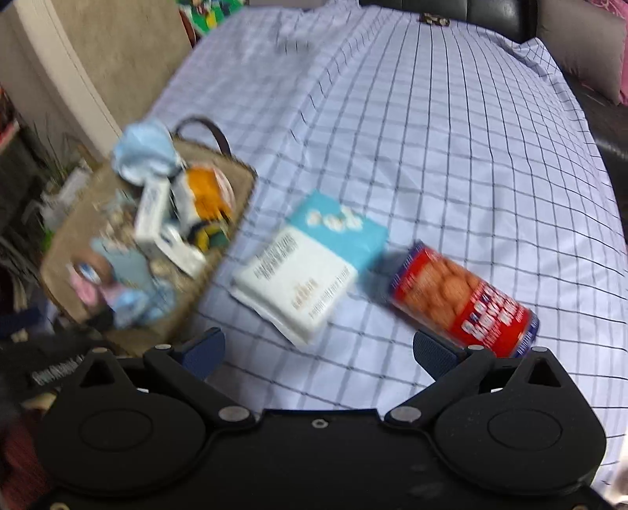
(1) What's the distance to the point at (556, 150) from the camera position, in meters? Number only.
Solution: 0.361
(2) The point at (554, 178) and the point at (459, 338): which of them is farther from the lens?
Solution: point at (554, 178)
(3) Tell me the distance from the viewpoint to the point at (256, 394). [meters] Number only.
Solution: 0.274
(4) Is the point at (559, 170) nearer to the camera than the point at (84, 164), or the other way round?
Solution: point at (559, 170)
